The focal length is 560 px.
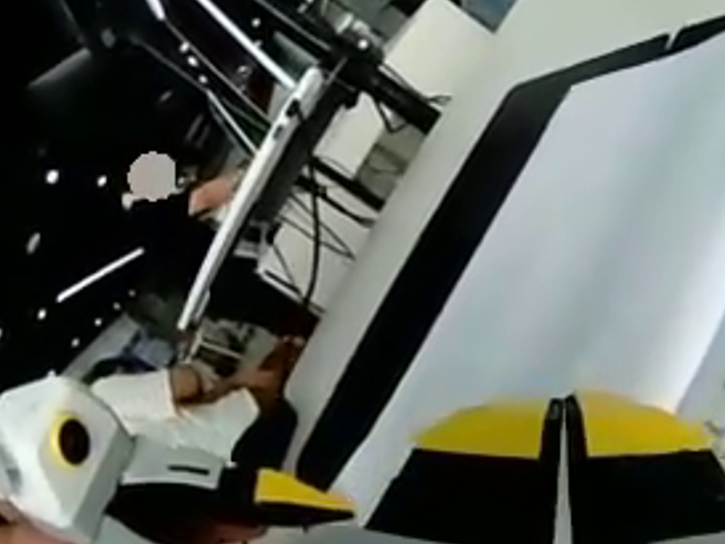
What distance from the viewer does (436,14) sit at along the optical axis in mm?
1835

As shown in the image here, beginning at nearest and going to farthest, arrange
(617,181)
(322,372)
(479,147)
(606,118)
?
1. (617,181)
2. (606,118)
3. (479,147)
4. (322,372)

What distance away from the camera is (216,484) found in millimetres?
273

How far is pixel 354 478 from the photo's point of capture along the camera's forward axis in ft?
0.905

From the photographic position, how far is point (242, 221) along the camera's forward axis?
0.507 metres

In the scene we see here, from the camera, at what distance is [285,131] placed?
1.583 ft

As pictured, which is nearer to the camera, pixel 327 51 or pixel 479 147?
pixel 479 147

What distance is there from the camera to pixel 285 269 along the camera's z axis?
78.58 inches

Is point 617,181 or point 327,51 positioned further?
point 327,51

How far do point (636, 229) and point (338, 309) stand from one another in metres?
0.365

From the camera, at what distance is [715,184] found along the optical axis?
12.5cm

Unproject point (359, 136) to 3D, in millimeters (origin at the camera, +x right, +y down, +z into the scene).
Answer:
(-17, -470, 1946)

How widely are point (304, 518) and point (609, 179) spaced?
0.214 m

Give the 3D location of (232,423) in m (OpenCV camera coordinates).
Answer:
(-0.368, 0.408, 1.456)

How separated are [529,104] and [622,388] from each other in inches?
9.47

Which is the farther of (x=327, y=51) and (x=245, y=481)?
(x=327, y=51)

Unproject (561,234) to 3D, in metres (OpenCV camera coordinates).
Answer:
(0.075, -0.013, 0.204)

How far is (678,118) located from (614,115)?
52 mm

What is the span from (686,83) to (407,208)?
1.019 feet

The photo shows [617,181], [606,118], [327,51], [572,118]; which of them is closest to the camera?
[617,181]

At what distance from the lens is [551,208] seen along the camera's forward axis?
0.225 m

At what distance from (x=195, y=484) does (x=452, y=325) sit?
6.33 inches

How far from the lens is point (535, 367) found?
0.177m
